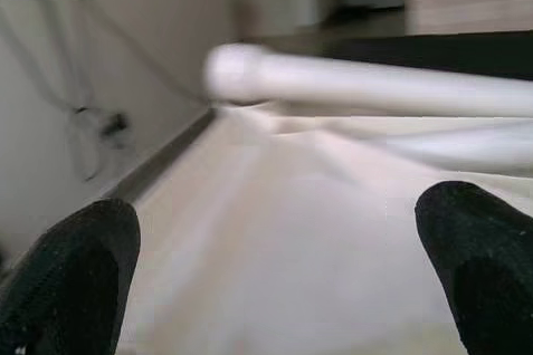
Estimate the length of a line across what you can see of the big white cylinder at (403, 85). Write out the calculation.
Physical size ≈ 3.1 cm
Opposite edges: (401, 114), (405, 68)
Size in pixels = √((405 − 401)² + (114 − 68)²) = 46 px
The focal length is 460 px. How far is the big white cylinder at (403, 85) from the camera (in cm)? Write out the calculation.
Depth = focal length × physical size / size in pixels = 460 × 3.1 / 46 = 31.0 cm
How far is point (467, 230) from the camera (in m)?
0.08
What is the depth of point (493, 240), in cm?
7.4
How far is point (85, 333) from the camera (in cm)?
7.2
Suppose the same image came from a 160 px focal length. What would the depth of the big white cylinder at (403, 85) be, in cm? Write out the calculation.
Depth = focal length × physical size / size in pixels = 160 × 3.1 / 46 = 10.8 cm
